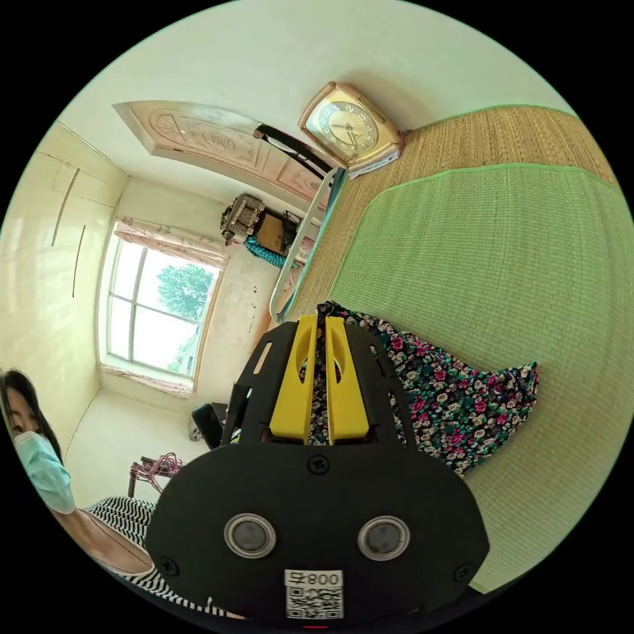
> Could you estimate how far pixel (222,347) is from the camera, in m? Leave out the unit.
3.00
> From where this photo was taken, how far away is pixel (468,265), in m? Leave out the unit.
0.27
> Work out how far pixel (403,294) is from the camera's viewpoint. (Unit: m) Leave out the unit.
0.40
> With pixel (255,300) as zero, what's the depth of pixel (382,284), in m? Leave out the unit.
-2.47
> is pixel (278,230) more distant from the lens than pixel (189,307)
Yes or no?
no
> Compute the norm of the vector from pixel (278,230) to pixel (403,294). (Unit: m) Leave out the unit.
2.10
